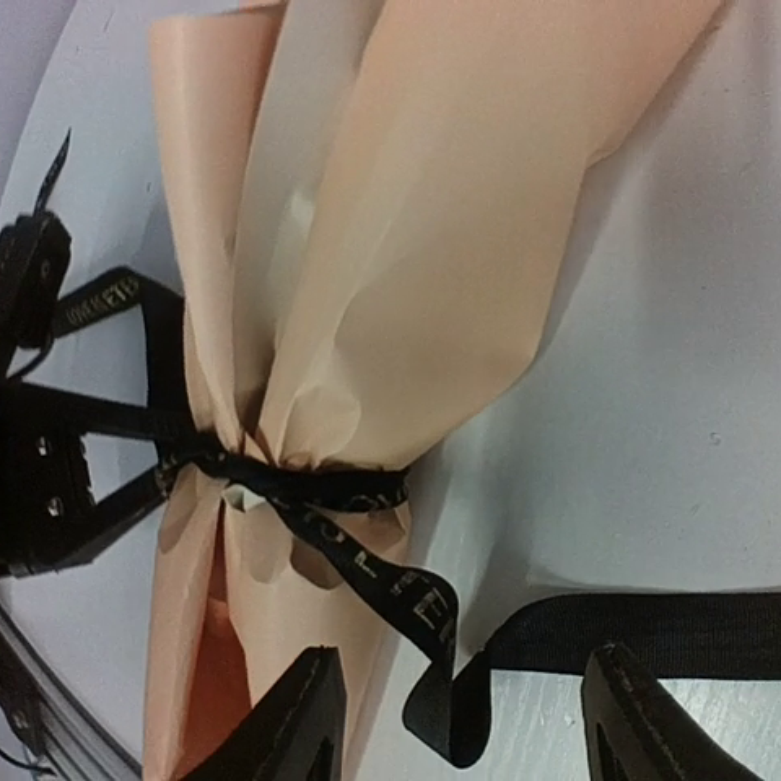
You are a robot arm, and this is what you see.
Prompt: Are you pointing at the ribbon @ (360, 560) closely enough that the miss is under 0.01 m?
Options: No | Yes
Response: No

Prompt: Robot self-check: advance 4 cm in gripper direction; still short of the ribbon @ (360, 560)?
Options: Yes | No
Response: No

